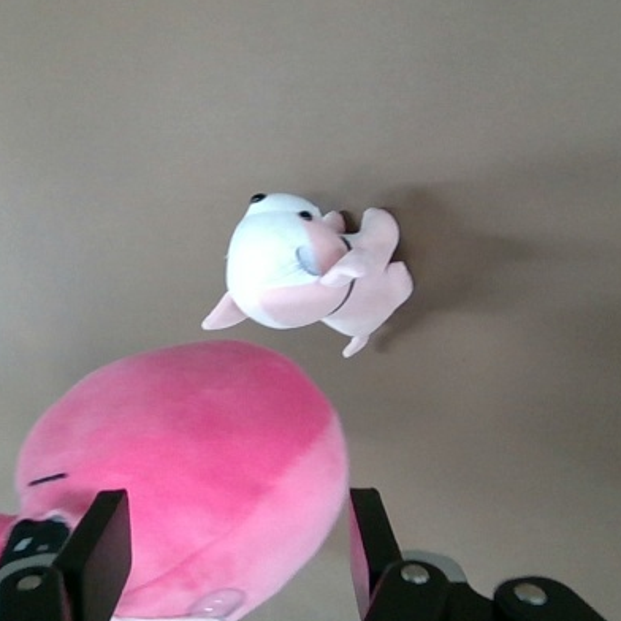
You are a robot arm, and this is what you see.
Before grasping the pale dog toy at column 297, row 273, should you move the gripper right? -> Yes.
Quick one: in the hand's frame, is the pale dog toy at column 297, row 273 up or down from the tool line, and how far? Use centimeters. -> 3.9 up
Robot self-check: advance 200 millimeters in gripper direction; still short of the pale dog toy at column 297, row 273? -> Yes.
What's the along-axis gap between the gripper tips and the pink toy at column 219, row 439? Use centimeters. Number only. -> 3.1
